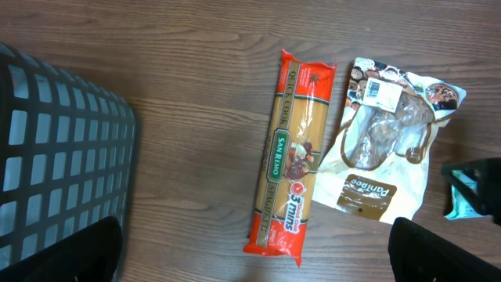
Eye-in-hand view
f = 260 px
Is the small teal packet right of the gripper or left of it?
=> Right
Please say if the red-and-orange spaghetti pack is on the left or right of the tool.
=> Right
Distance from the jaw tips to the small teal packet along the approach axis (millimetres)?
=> 218 mm
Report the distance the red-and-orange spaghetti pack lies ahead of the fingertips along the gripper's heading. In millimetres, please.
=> 249 mm
